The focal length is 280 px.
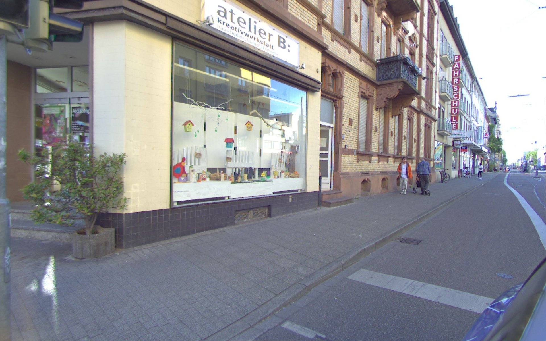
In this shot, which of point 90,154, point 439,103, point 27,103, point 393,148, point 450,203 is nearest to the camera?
point 90,154

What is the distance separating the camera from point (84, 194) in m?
3.61

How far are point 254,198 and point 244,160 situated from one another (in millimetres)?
1055

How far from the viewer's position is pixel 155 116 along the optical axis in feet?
14.7

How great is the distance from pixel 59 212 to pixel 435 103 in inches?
897

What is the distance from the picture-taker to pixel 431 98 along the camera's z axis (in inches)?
781

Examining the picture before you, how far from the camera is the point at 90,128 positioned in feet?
13.7

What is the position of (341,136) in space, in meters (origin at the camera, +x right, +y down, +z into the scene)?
(2.45, -1.01, 9.63)

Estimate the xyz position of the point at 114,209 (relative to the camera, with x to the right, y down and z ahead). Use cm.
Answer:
(-227, 60, 415)

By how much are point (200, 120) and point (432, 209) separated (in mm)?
7839

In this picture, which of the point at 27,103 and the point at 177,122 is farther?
the point at 27,103

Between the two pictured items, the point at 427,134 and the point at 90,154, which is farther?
the point at 427,134

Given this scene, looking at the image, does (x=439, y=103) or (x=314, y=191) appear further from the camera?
(x=439, y=103)

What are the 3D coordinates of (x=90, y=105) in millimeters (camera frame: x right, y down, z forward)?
(-2642, -881, 4177)

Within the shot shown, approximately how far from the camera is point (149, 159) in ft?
14.4

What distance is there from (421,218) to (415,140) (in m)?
10.6

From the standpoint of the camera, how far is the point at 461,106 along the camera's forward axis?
28.1 meters

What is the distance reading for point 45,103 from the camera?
615 cm

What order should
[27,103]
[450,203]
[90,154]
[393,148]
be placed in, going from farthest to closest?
[393,148] → [450,203] → [27,103] → [90,154]

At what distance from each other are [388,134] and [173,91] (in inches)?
448

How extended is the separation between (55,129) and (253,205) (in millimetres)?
4515

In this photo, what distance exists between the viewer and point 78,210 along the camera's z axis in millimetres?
3627

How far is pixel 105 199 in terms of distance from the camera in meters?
3.80
